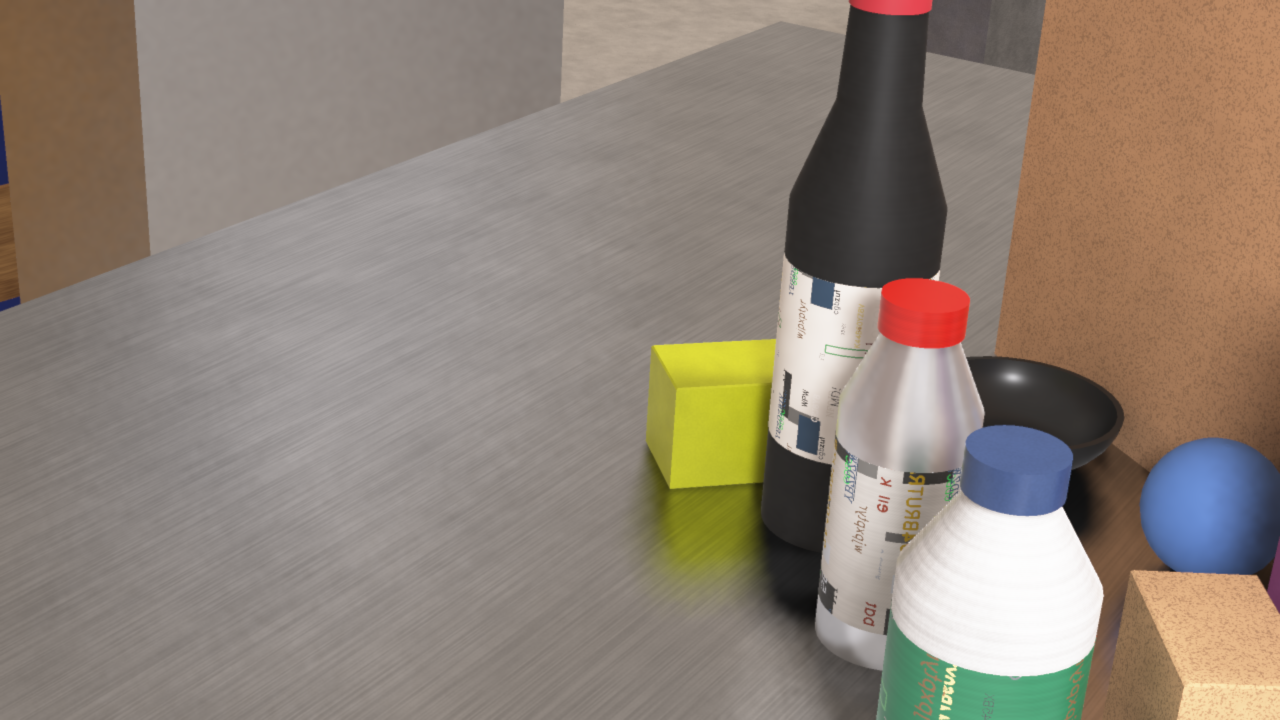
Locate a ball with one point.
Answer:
[1212,508]

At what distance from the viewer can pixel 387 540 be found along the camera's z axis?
723 millimetres

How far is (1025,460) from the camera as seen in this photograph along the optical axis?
513 mm

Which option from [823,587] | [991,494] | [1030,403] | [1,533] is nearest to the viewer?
[991,494]

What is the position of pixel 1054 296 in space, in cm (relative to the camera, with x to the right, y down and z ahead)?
(19.4, -3.0, 86.2)

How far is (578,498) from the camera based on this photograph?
76.2 centimetres

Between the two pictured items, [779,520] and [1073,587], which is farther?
[779,520]

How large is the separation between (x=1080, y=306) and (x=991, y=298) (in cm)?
13.9

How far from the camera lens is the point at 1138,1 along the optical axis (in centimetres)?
77.9

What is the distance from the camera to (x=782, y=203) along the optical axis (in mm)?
1099

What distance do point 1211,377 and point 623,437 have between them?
25.1cm

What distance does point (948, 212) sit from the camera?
110.0 centimetres

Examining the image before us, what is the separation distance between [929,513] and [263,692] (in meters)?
0.236

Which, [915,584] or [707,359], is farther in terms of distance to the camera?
[707,359]

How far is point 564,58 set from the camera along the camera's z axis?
4295 millimetres

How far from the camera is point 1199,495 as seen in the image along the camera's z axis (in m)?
0.697

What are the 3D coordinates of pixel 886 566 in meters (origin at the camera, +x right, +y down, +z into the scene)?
(0.086, 0.072, 0.642)

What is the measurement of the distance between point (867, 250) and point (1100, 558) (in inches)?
6.66
